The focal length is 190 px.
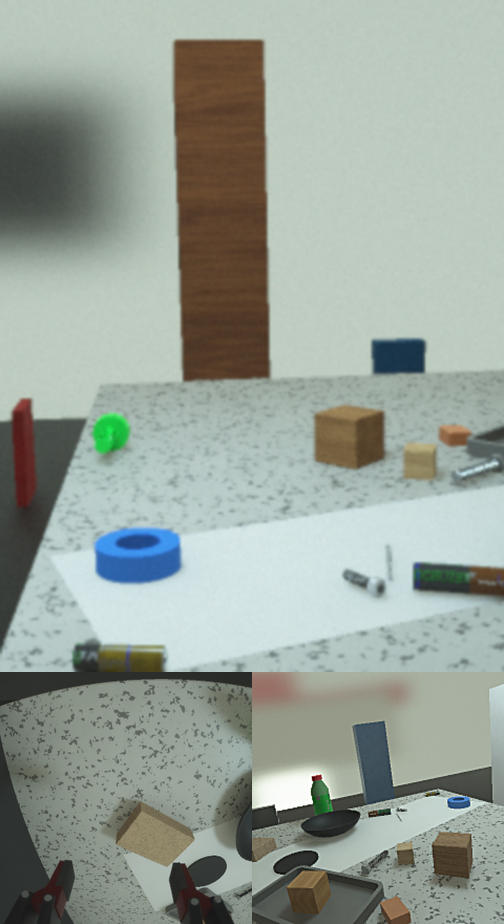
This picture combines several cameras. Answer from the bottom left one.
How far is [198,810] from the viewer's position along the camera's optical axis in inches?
10.28

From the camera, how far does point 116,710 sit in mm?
203

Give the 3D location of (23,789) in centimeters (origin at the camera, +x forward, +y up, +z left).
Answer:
(25.2, 1.2, 15.2)

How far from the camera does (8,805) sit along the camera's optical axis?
0.775 feet

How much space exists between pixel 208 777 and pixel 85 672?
97.9cm

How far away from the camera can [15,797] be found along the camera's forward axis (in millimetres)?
255

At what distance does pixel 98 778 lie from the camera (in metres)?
0.243

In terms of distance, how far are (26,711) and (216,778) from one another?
26.6 centimetres

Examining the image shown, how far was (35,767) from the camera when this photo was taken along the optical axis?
0.777 feet

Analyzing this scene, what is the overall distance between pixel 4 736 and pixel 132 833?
22.3 centimetres

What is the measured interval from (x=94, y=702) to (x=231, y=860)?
0.347 meters

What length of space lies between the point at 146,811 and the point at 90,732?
0.388 feet

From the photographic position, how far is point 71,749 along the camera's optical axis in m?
0.226

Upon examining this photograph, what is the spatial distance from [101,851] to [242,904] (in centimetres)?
42.3

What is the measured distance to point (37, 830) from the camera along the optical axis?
11.27 inches

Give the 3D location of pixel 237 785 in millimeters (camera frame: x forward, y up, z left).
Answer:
(242, 17, -161)

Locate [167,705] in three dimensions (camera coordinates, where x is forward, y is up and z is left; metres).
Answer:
(0.199, 0.107, -0.049)

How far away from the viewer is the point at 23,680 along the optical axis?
2.874 feet
